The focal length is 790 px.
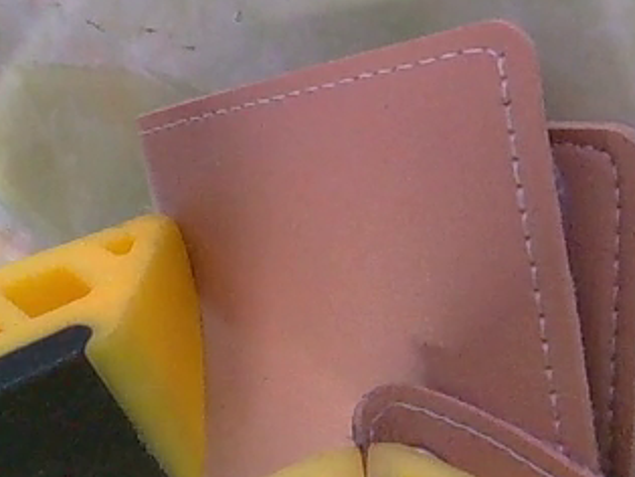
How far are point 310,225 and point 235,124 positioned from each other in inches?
0.75

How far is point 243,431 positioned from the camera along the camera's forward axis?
128mm

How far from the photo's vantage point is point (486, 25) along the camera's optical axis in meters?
0.083

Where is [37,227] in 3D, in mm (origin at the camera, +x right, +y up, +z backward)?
(-64, 3, -183)

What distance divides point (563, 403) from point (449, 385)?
15 mm

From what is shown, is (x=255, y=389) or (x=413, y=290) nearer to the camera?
(x=413, y=290)

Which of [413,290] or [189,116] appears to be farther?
[189,116]

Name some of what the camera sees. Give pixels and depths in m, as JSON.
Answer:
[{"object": "pinkish-tan leather card holder", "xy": [367, 237], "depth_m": 0.101}]

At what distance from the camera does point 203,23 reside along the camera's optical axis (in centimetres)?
13.1

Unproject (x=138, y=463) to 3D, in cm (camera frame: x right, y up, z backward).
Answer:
(-2.3, -2.9, -10.6)

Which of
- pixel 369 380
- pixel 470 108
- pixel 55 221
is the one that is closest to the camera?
pixel 470 108

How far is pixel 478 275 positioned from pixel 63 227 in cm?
11.2

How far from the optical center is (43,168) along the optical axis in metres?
0.176

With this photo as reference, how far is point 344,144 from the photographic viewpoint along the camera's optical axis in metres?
0.099

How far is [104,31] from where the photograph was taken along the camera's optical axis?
15.0 cm

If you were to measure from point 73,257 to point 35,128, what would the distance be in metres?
0.072

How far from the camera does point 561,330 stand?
0.086m

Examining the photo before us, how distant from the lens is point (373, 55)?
0.093m
